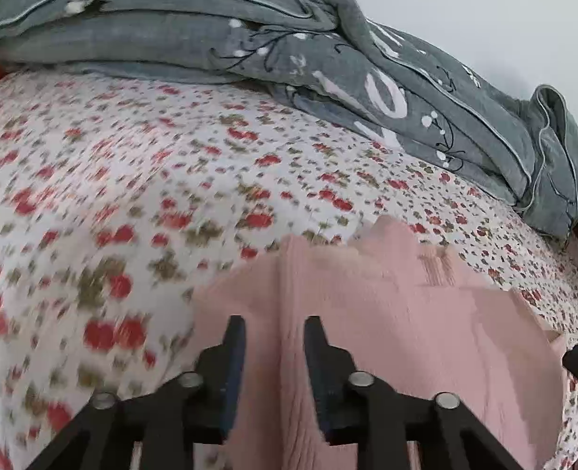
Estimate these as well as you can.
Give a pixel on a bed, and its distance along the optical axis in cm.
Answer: column 91, row 206, 20 cm
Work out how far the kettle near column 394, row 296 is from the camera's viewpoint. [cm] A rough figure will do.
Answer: No kettle in this image.
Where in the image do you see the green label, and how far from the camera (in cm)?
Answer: Not visible.
